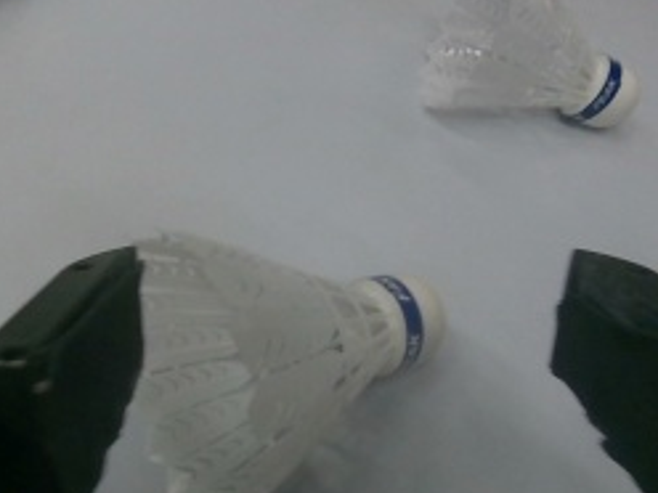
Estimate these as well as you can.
**Question:** How far back from the lens is the white table sheet seen at 128,136 in cm? Number only.
**Answer:** 20.5

**Question:** Could you tell me how far apart point 3,173 and the white table sheet seen at 128,136 really are in cm? Number only.
**Answer:** 4.4

**Question:** How far away does point 417,43 sit from the point where this was shot in cm? Number only.
**Answer:** 27.0

**Question:** How far away does point 574,67 sit from the point where this was shot in cm? Number only.
**Answer:** 22.4

**Question:** I need to know if point 343,223 is closer than 40 centimetres to the camera.
**Answer:** Yep

**Question:** What's the depth to point 545,319 in cm? Number only.
**Answer:** 19.0

